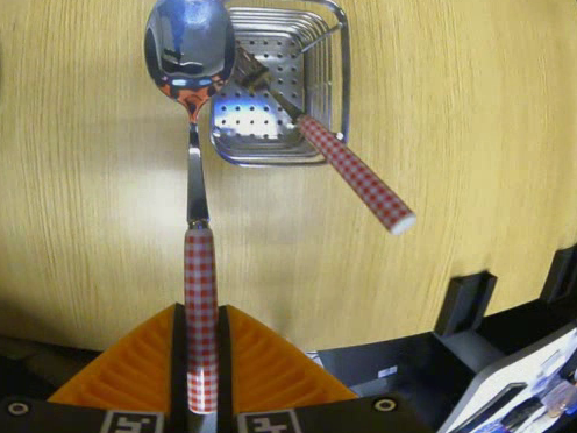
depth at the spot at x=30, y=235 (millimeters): 283
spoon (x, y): x=189, y=44
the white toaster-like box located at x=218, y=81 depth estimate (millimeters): Not in frame.
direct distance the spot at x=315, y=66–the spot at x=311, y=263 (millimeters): 184
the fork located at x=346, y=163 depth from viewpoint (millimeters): 185
